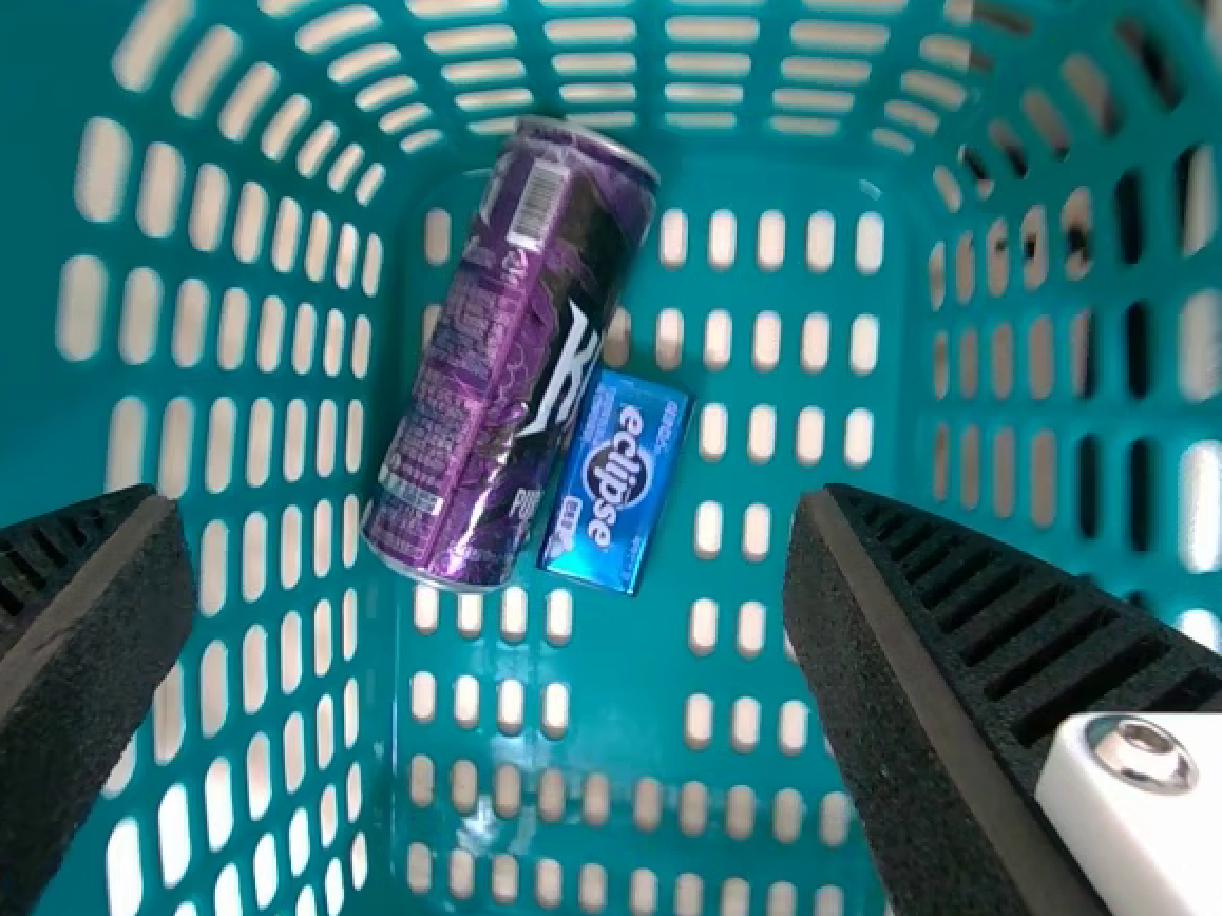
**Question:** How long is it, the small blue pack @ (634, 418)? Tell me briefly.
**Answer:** 7.4 centimeters.

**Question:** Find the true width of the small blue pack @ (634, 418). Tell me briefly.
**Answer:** Best guess: 3.6 centimeters.

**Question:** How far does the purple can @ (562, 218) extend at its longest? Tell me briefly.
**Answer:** Best guess, 15.2 centimeters.

